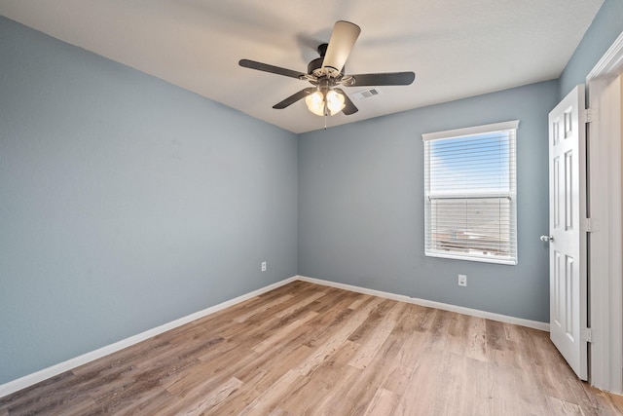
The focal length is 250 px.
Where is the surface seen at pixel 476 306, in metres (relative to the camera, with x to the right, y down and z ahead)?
(1.88, 1.12, 2.88)

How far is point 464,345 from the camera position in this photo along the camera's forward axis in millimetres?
2283

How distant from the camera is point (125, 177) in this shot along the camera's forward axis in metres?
2.29

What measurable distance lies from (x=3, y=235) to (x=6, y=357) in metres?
0.83

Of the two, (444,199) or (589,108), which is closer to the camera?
(589,108)

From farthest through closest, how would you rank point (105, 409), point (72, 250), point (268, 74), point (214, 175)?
point (214, 175)
point (268, 74)
point (72, 250)
point (105, 409)

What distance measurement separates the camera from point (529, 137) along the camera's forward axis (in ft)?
8.61

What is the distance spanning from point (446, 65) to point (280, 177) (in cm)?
259

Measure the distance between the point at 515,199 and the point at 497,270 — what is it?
791 mm

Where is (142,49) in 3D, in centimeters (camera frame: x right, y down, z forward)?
(-138, -130, 206)

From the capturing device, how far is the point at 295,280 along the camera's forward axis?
14.1ft

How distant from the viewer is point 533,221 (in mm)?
2605

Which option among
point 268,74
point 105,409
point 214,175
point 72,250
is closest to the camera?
point 105,409

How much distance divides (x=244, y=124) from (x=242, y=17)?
5.85 feet

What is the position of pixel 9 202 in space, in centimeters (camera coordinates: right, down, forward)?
(-208, -4, 173)

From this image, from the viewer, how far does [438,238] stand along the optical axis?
3.13m

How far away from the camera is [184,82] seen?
260 cm

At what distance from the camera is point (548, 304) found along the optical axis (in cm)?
252

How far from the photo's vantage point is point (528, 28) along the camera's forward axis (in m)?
1.81

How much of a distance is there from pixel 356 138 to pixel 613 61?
2513mm

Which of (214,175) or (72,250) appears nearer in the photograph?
(72,250)

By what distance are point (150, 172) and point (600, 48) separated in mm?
3634

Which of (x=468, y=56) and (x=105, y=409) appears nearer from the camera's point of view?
(x=105, y=409)
